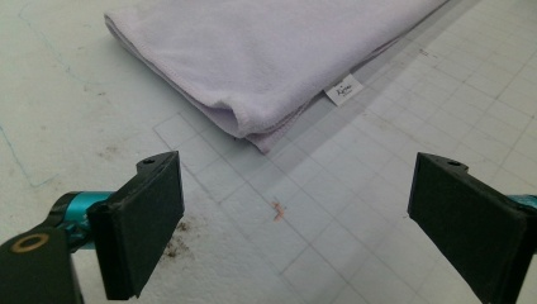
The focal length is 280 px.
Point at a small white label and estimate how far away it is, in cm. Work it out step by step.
Position in the image: (347, 86)
Edges: (338, 81), (350, 98)
Apparent span = √((350 - 338)² + (98 - 81)²) = 21 px
Actual span ≈ 1.6 cm
Distance = focal length × actual span / apparent span = 280 × 1.6 / 21 = 21.3 cm
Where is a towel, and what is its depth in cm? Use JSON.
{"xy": [251, 55], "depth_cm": 20.9}
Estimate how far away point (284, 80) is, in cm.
18.8
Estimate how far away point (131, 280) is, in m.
0.065
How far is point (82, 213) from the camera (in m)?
0.072
